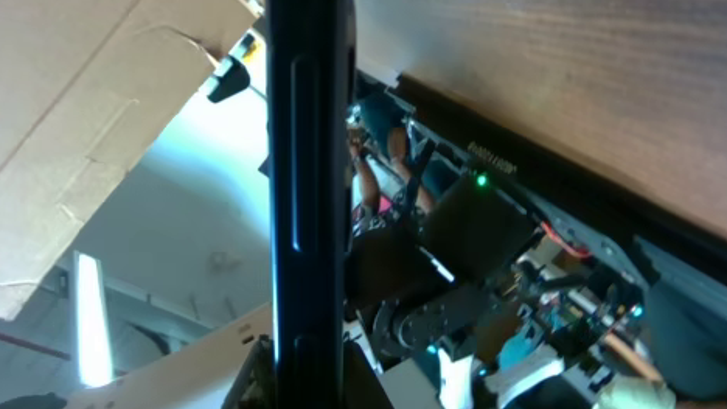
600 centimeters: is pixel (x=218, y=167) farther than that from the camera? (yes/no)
No
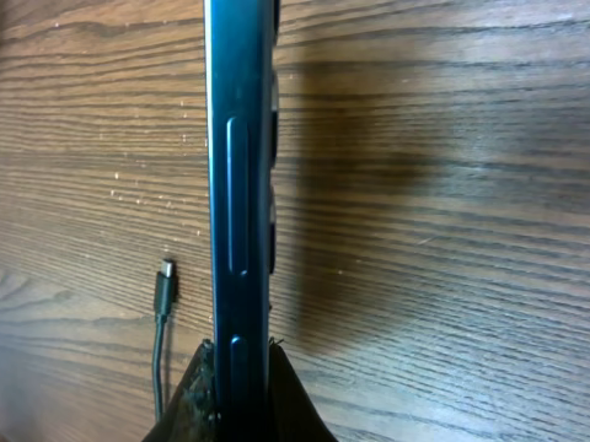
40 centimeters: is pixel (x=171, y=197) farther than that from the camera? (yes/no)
No
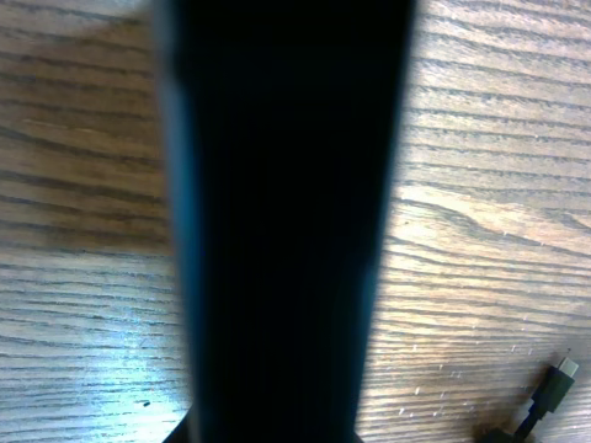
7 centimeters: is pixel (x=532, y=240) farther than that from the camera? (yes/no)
Yes
